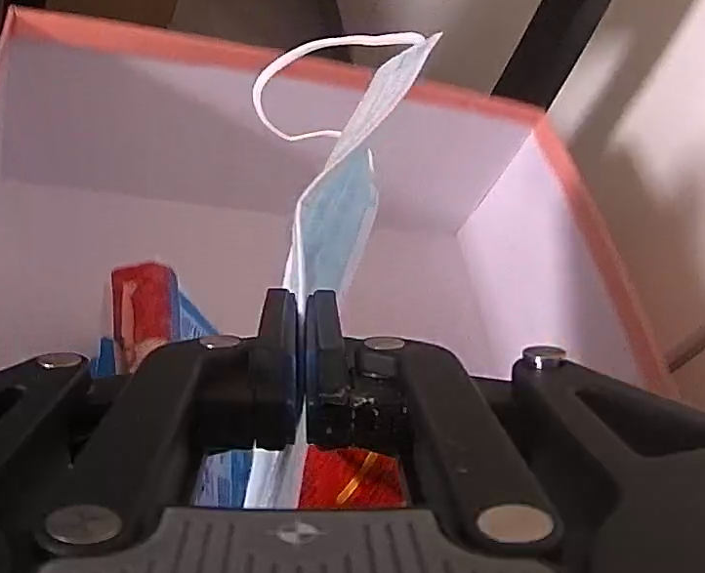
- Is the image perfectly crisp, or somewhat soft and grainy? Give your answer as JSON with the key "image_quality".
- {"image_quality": "somewhat soft and grainy"}
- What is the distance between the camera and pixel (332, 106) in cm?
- 38.6 cm
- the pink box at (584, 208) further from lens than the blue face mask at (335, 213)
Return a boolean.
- true
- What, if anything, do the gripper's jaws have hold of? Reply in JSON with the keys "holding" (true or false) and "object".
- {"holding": true, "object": "blue and white disposable face mask"}
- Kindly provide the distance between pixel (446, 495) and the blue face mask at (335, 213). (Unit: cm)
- 11.7 cm
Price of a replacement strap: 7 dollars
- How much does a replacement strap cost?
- 7 dollars
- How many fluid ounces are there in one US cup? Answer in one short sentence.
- One US cup contains 8 US fluid ounces.
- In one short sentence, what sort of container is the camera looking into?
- It is looking into an open box with pale inner walls and a pinkish-orange rim.
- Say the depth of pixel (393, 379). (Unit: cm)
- 11.0 cm
